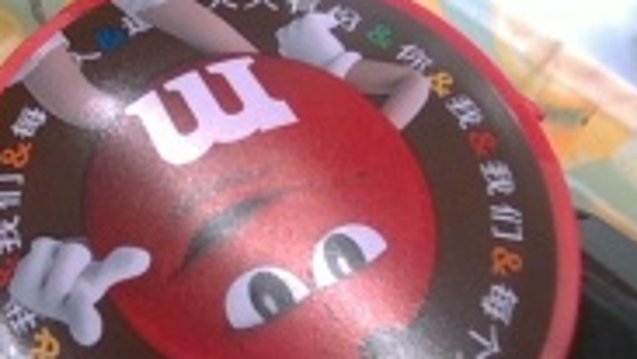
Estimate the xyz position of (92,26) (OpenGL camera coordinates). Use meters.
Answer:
(-0.026, 0.018, -0.085)

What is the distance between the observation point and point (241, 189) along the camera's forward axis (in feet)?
0.256

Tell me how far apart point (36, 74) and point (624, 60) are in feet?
0.683

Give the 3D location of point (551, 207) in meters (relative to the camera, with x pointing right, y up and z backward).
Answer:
(0.023, -0.003, -0.083)

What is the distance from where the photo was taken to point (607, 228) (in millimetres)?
96

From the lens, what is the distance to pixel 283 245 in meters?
0.076

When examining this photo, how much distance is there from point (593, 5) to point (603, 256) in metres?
0.192

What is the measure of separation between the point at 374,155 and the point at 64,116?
34mm

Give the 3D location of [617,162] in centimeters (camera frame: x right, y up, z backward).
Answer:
(6.2, 0.4, -17.6)

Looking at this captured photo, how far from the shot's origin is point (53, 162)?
0.077m

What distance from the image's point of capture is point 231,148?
0.080 m

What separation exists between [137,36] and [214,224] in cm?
2.5

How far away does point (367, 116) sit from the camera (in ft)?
0.281

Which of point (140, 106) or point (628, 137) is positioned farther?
point (628, 137)

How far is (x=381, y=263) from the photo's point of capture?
0.078 m

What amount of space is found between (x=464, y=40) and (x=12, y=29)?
11.8cm

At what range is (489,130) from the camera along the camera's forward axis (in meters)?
0.087

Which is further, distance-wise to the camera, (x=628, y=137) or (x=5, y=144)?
(x=628, y=137)

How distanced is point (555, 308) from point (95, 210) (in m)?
0.046

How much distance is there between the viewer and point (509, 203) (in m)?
0.083
